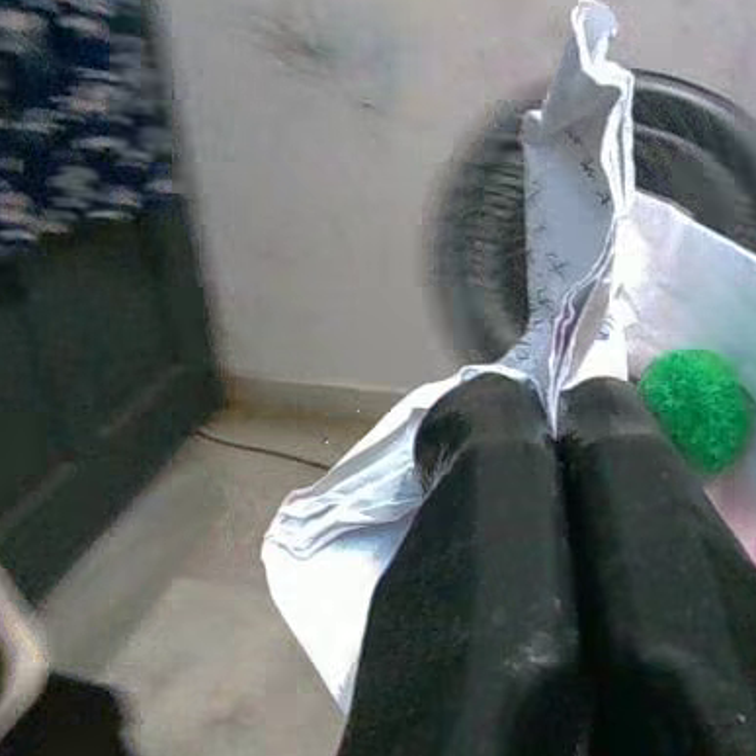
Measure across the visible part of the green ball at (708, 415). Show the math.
Actual span ≈ 1.9 cm
Edges: (668, 351), (737, 460)
Span in the image = √((737 − 668)² + (460 − 351)²) = 129 px
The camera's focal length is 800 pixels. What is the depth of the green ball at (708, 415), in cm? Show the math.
Depth = focal length × actual span / span in the image = 800 × 1.9 / 129 = 11.8 cm
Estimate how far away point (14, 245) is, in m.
0.981
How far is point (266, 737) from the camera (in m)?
0.964
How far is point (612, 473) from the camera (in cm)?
7.4
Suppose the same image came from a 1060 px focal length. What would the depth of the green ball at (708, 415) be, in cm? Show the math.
Depth = focal length × actual span / span in the image = 1060 × 1.9 / 129 = 15.6 cm
